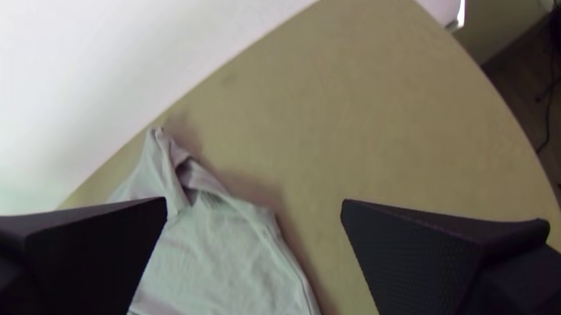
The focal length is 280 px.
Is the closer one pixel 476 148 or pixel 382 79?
pixel 476 148

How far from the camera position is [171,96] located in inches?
20.43

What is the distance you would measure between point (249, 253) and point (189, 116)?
264 millimetres

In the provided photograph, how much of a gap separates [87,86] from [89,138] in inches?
6.33

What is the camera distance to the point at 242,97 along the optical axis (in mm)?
418

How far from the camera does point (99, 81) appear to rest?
0.427 meters

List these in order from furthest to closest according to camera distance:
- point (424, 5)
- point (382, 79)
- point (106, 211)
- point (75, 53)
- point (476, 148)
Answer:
point (424, 5)
point (75, 53)
point (382, 79)
point (476, 148)
point (106, 211)

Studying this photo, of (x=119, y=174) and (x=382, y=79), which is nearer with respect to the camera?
(x=382, y=79)

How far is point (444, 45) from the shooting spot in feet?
0.921

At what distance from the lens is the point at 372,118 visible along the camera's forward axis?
30.9cm

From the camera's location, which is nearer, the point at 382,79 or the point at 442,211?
the point at 442,211

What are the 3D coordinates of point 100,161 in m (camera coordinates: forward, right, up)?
(0.609, -0.457, -0.020)

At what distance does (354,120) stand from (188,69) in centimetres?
32.6

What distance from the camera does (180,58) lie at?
45.4 cm

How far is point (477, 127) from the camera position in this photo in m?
0.244

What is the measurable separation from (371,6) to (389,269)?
38.1 centimetres

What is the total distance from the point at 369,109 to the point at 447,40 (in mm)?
140

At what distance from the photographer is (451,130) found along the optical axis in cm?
25.9

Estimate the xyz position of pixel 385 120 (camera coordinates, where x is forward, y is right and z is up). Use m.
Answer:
(0.300, 0.120, 0.040)

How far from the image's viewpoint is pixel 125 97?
482 mm

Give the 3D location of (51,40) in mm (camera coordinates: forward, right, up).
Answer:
(317, -378, 188)

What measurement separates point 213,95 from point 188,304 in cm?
34.0

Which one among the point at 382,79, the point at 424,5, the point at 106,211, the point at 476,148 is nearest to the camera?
the point at 106,211
